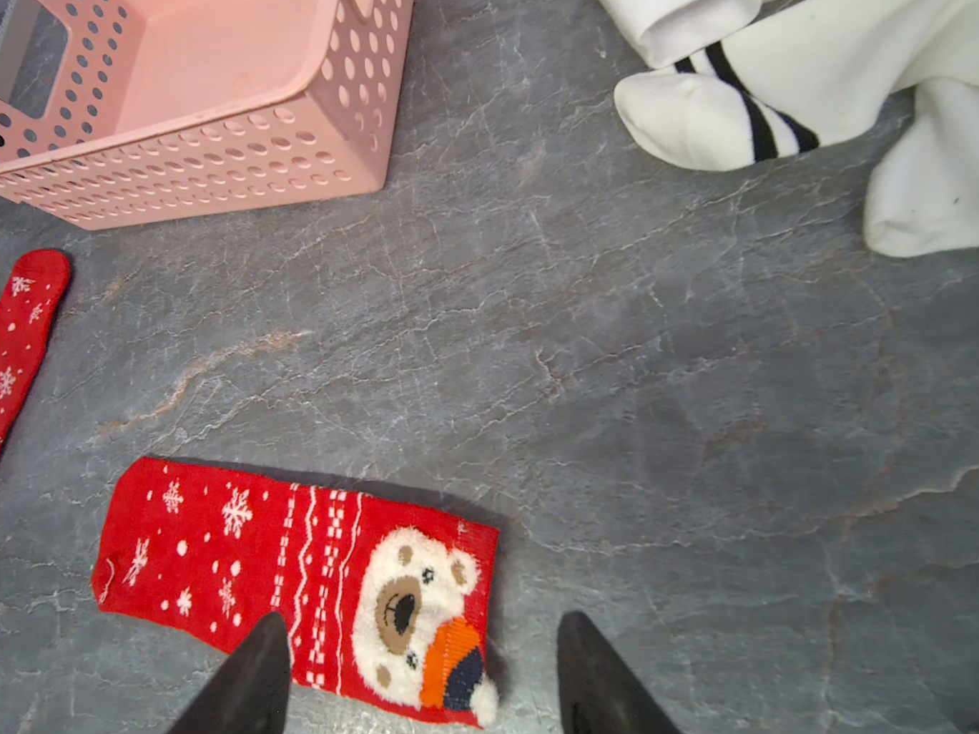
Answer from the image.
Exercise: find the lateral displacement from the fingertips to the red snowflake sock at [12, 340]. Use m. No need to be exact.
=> 0.32 m to the left
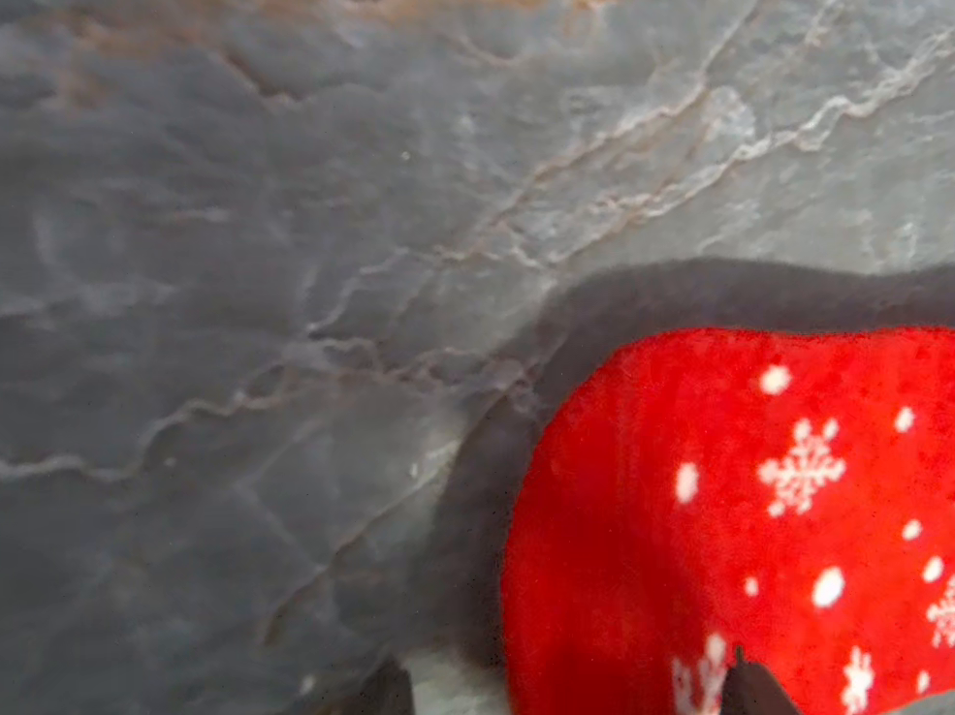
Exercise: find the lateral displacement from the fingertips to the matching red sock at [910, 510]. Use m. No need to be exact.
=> 0.06 m to the right
